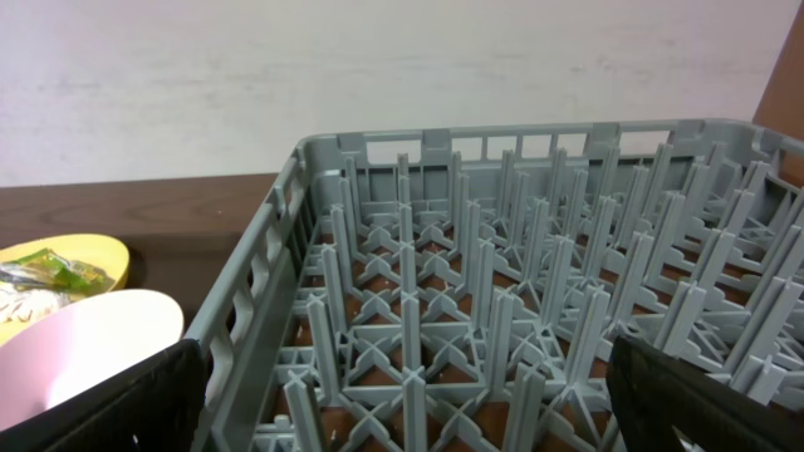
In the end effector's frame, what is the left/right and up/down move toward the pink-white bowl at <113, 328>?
It's 8.4in to the left and 4.9in down in the gripper's frame.
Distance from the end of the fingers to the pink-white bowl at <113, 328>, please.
11.8in from the fingertips.
